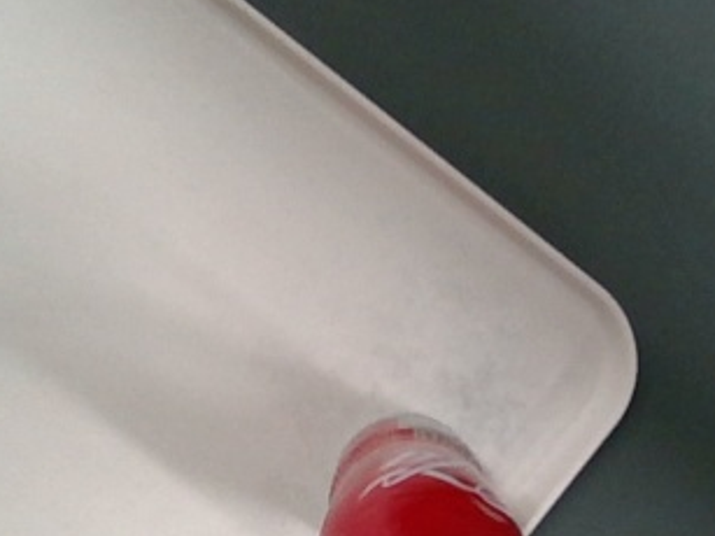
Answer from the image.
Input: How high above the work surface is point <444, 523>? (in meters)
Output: 0.131
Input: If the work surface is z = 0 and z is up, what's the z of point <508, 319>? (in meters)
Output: 0.000
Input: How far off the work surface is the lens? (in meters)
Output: 0.323
